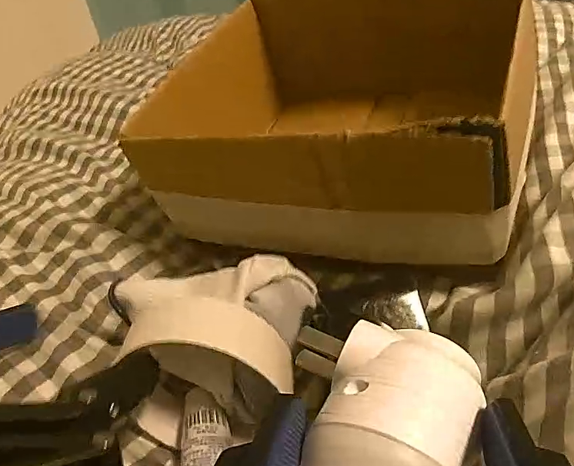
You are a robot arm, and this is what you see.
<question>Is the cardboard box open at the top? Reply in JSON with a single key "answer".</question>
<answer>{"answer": "yes"}</answer>
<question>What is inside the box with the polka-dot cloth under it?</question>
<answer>The cloth under the box is checkered, not polka-dot, and I can't see anything clearly inside the box.</answer>
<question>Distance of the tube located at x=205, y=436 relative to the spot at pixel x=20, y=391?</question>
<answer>10.6 centimetres</answer>
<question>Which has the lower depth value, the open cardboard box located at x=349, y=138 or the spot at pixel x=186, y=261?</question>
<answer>The open cardboard box located at x=349, y=138</answer>
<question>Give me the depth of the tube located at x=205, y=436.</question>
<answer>20.7 centimetres</answer>
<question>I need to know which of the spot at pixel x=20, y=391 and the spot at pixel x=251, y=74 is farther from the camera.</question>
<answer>The spot at pixel x=251, y=74</answer>
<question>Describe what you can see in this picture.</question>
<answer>An open cardboard box sits on checkered fabric, with a rounded white object between my gripper's fingers and a few other small items lying in front of the box.</answer>
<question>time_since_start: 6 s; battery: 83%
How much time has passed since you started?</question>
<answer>6 seconds</answer>
